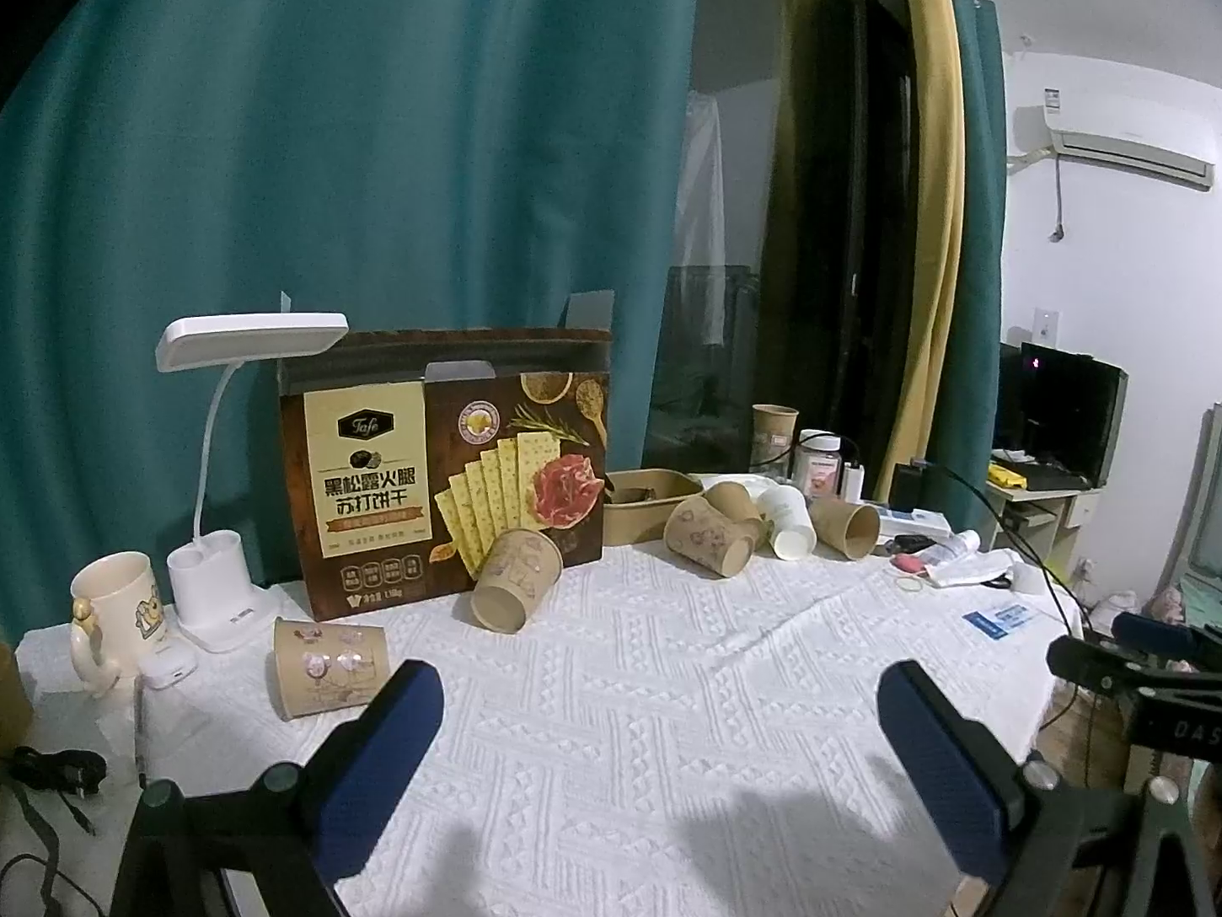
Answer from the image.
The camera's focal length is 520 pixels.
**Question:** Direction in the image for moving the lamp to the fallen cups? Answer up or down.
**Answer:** Down

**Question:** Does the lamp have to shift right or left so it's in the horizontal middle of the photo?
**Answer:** Right

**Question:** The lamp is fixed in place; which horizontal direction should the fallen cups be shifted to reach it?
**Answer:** Left

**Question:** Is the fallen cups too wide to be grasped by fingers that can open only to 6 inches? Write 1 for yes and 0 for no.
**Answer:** 0

